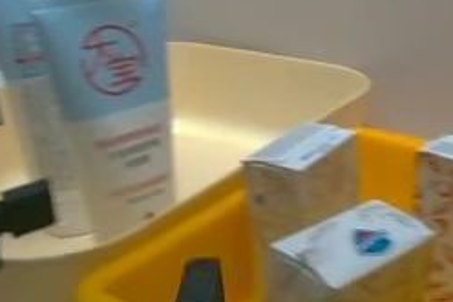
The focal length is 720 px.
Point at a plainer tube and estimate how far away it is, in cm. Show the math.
Position in the image: (105, 50)
Opposite edges: (66, 120), (169, 102)
Size in pixels = sqrt((169 - 66)^2 + (120 - 102)^2) = 105 px
Real size: about 5.8 cm
Distance from the camera = focal length * real size / size in pixels = 720 * 5.8 / 105 = 39.8 cm
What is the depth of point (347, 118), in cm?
52.5
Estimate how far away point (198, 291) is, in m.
0.161
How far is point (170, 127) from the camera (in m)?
0.418
